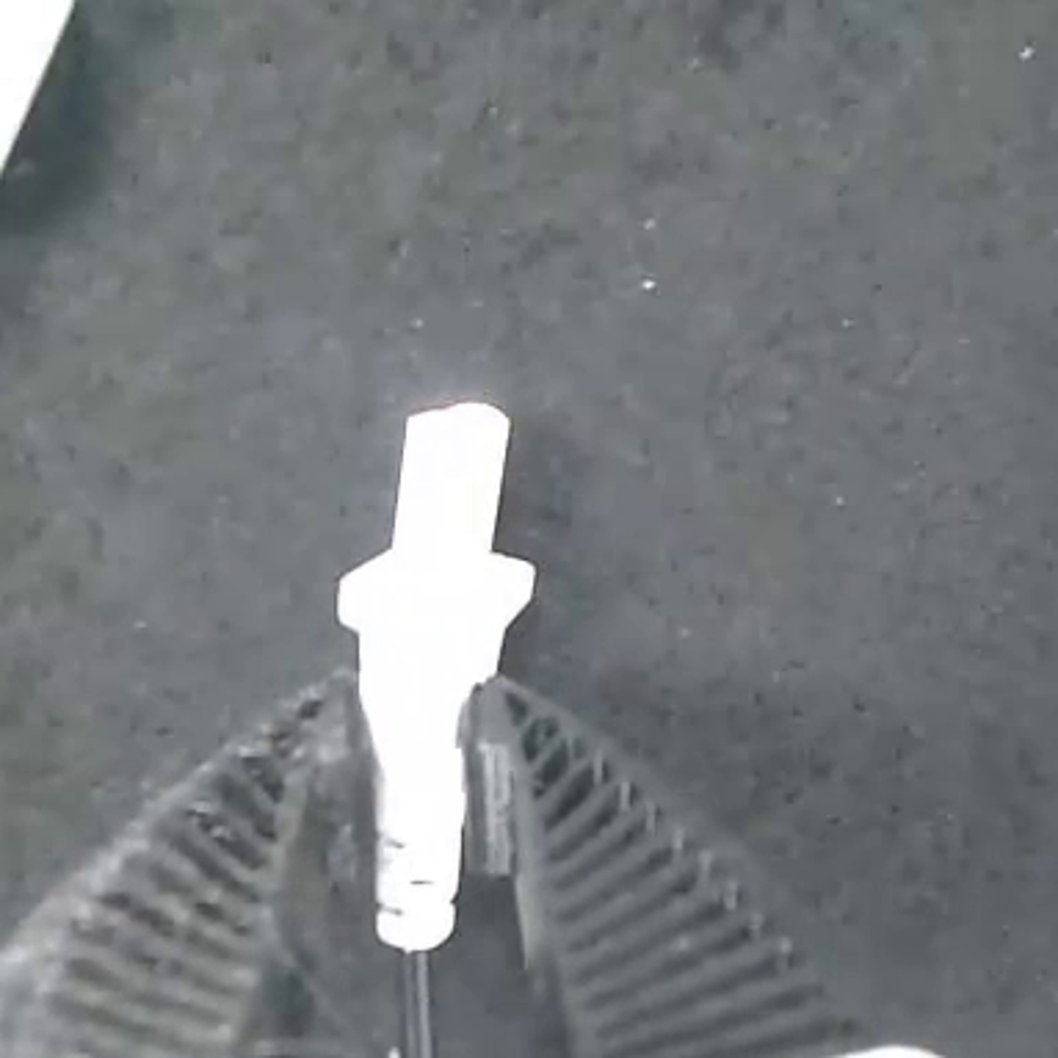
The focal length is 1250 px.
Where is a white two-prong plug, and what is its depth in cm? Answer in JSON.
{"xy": [440, 559], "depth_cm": 11.9}
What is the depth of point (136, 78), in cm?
12.4
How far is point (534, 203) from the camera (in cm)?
12.9
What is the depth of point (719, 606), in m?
0.134
